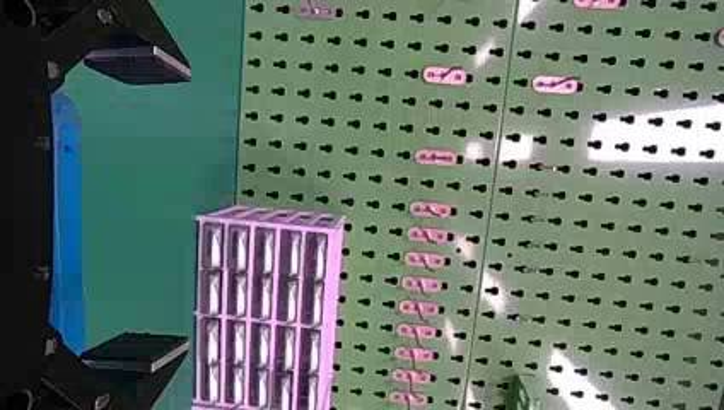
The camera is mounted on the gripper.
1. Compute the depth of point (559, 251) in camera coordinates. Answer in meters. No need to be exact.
0.71
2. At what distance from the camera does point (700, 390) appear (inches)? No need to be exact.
28
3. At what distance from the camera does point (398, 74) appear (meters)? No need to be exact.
0.68
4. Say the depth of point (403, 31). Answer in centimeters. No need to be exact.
67
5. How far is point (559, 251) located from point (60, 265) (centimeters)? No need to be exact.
74
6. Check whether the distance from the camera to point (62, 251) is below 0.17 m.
No
